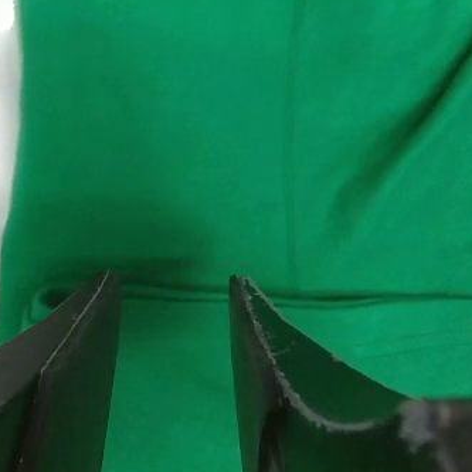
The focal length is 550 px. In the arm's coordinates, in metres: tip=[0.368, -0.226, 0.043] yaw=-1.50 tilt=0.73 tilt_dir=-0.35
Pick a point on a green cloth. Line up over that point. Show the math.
Green cloth: pixel (308, 61)
Spot straight below the gripper: (147, 257)
Error right in the picture: about 0.054 m
Error up in the picture: about 0.061 m
Picture right, in the arm's axes = (cos(yaw), sin(yaw)) = (cos(-1.50), sin(-1.50)) = (0.071, -0.997)
Picture up, in the arm's axes = (-sin(yaw), cos(yaw)) = (0.997, 0.071)
Move = error right * picture right + error up * picture up = 0.054 * (0.071, -0.997) + 0.061 * (0.997, 0.071) = (0.065, -0.050) m
Goal = tip + move = (0.368, -0.226) + (0.065, -0.050) = (0.433, -0.276) m
Distance to move = sqrt(0.065^2 + (-0.050)^2) = 0.082 m
Lined up before the move (within 0.02 m)? 0.082 >= 0.02, so no
